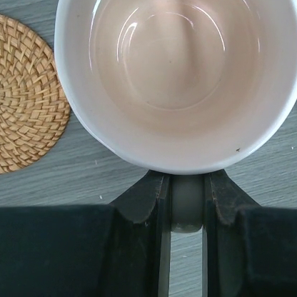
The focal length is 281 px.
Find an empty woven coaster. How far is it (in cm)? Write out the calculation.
Pixel: (3, 91)
Edges: (15, 20), (15, 170)
Apparent size = 170 - 20 = 150 px
Actual size: about 10.0 cm
Depth = focal length * actual size / apparent size = 281 * 10.0 / 150 = 18.7 cm
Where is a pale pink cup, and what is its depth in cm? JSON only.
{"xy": [180, 55], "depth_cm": 13.0}
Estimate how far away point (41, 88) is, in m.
0.187
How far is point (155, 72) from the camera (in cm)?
12.9
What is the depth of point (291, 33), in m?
0.101
